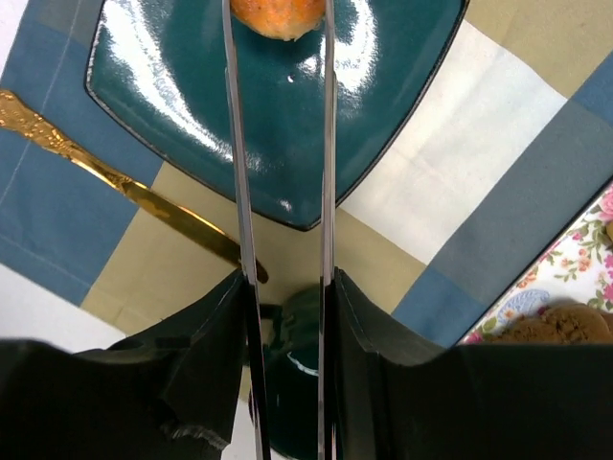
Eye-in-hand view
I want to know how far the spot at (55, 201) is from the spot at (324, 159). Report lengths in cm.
19.6 cm.
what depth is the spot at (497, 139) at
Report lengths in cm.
24.2 cm.
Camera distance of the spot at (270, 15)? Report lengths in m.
0.159 m.
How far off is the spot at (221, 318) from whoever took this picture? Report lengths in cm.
9.7 cm.
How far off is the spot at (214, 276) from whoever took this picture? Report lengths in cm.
28.0 cm.
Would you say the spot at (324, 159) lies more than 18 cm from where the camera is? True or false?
True.
